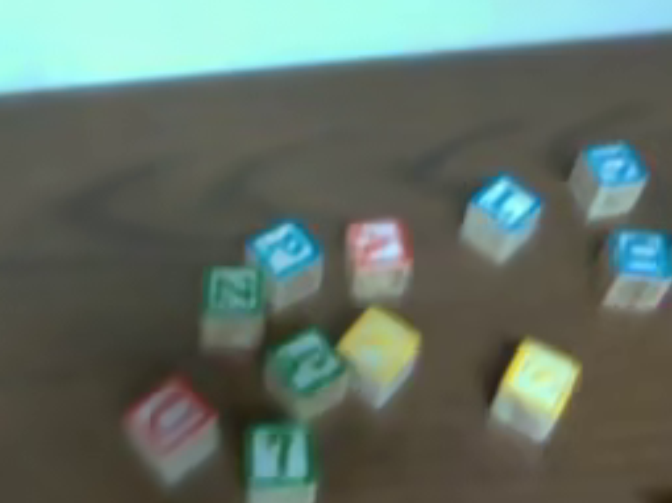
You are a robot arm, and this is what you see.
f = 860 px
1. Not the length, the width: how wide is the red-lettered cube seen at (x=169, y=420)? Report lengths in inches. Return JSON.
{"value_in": 1.3}
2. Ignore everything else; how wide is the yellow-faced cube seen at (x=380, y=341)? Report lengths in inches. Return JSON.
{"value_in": 1.4}
